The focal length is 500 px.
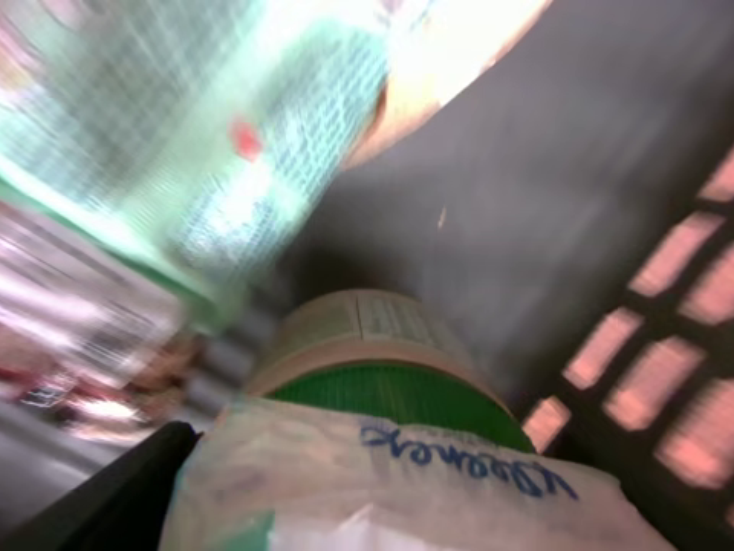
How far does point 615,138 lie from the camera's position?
0.544 ft

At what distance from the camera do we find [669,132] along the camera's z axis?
0.166 m

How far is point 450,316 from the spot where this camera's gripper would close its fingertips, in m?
0.090

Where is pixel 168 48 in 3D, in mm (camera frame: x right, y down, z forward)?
(-41, -47, 102)

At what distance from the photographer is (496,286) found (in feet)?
0.575

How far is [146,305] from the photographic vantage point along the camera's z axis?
13.7 cm

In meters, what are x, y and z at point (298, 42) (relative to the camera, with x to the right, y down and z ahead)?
(-0.015, -0.053, 0.112)

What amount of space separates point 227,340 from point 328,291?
0.039m

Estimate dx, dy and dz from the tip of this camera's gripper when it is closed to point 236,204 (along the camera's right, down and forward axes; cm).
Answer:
(-2.9, -4.9, 1.3)

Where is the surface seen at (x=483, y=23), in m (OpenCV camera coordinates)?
(0.035, -0.074, 0.145)

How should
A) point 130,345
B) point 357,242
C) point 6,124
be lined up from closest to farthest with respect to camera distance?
point 6,124
point 130,345
point 357,242

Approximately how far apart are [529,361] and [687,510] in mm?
73

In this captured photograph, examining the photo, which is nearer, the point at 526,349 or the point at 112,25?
the point at 112,25

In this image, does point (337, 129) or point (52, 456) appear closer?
point (337, 129)

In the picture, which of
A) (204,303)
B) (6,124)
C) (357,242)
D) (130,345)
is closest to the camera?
(6,124)

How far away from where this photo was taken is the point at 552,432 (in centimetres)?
15.4

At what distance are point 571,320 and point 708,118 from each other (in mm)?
81

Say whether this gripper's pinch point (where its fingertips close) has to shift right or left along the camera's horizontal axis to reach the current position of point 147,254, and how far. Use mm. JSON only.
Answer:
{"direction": "left", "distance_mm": 46}

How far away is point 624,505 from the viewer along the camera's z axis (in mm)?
69

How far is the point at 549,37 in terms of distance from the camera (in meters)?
0.158

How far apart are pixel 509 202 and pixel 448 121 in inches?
1.35

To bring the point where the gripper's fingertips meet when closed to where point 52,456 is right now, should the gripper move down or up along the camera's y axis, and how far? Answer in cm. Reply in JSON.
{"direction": "down", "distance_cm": 3.2}

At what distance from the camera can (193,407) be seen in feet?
0.589

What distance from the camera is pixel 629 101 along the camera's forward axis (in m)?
0.164

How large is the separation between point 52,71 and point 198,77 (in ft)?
0.086

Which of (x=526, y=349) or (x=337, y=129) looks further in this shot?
(x=526, y=349)

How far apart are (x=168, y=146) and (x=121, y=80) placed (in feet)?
0.049
